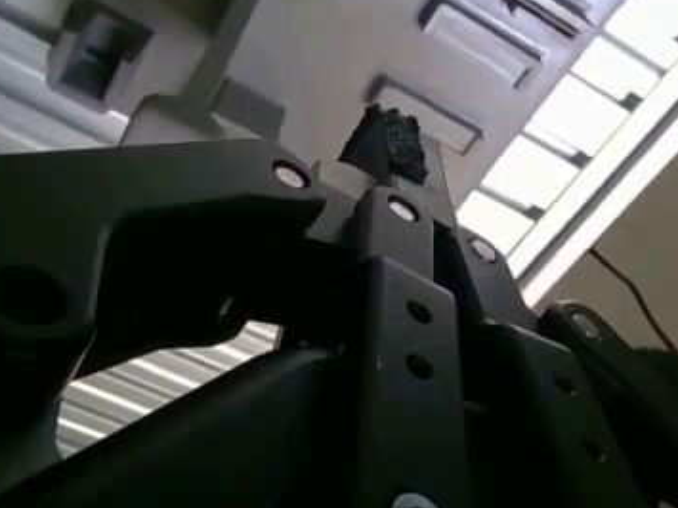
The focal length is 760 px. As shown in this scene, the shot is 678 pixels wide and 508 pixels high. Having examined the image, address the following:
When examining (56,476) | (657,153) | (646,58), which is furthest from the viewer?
(657,153)

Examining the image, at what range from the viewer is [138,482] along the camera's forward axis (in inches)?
2.56

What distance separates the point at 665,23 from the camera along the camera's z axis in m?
0.342

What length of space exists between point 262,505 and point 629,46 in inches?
13.36

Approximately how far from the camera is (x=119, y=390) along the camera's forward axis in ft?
1.653

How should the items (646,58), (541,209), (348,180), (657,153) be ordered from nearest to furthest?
(348,180) < (646,58) < (657,153) < (541,209)

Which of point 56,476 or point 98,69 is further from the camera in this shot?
point 98,69

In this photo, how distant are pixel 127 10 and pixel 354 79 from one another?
0.110 m

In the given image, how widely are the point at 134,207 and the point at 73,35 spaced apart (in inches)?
10.23

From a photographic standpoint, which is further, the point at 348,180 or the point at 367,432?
the point at 348,180

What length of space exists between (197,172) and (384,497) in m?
0.050

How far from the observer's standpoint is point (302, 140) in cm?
38.0

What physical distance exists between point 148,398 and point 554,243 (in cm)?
27.8

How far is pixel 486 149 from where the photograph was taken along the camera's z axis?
377mm

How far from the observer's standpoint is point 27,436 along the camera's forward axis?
7.2 centimetres

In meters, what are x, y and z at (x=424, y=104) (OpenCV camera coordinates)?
(0.041, -0.072, 0.358)

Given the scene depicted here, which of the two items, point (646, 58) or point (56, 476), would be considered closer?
point (56, 476)

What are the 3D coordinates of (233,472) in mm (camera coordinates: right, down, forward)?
(-9, 20, 70)

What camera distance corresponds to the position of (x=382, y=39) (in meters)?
0.345

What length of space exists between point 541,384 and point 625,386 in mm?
22

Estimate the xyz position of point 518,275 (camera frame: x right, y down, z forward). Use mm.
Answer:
(104, 12, 435)

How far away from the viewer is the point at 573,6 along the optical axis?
33.0cm

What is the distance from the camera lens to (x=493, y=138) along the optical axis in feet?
1.225
